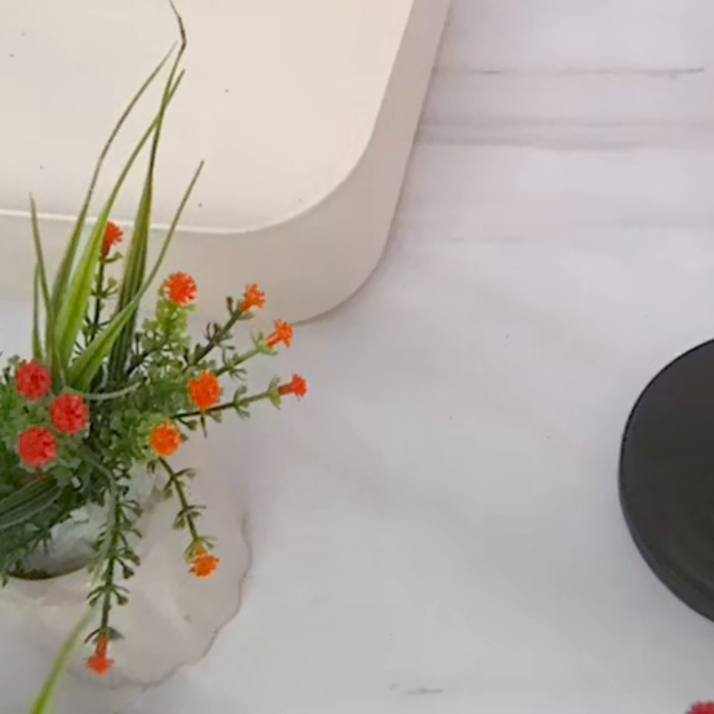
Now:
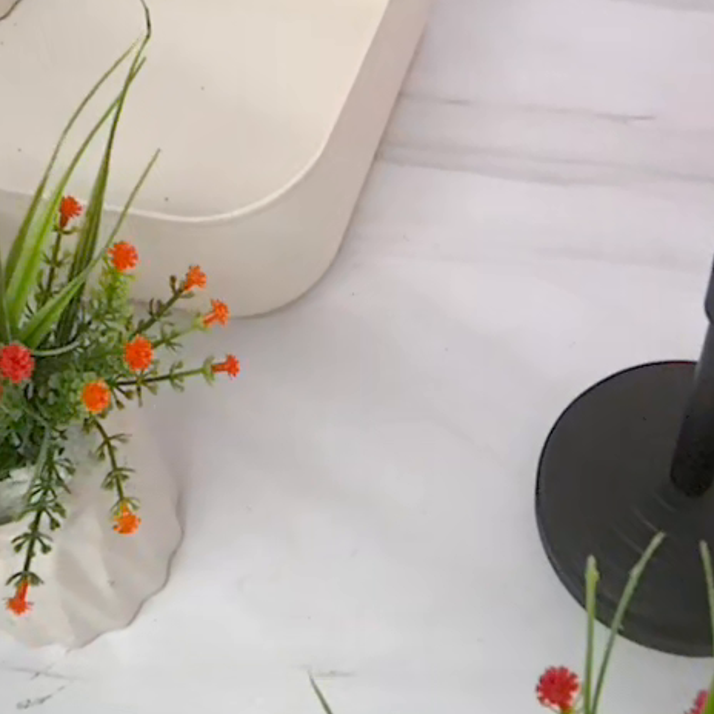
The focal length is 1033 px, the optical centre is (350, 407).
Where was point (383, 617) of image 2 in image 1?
[469, 628]
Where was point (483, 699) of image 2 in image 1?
[582, 706]
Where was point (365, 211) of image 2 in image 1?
[407, 197]
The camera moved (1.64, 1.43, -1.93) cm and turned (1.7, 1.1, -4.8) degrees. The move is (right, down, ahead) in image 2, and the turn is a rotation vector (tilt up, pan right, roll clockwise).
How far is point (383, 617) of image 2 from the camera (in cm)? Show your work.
Same point in image 1: (469, 628)
Lens distortion: small, but non-square pixels can throw off triangulation
Depth ≈ 39.4 cm
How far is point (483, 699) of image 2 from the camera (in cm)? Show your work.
Same point in image 1: (582, 706)
Lens distortion: small, but non-square pixels can throw off triangulation
Depth ≈ 37.3 cm
